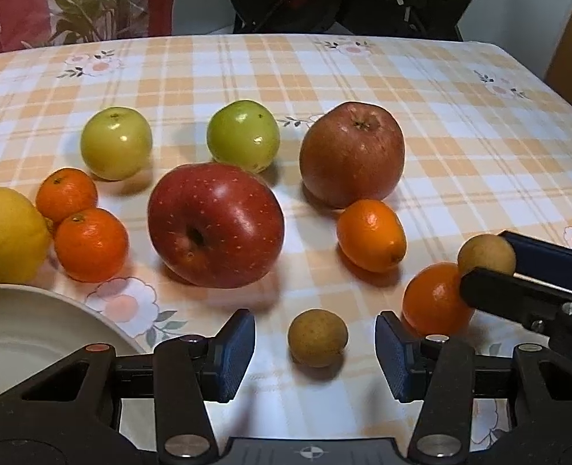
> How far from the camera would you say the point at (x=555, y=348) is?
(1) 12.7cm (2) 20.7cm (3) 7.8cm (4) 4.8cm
1
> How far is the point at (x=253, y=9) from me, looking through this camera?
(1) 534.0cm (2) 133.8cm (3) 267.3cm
2
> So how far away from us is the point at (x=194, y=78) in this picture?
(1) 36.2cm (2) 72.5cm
1
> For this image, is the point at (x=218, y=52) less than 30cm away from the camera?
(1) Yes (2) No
2
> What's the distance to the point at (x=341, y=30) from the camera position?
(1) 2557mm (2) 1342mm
2
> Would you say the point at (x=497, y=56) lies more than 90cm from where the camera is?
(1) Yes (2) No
2
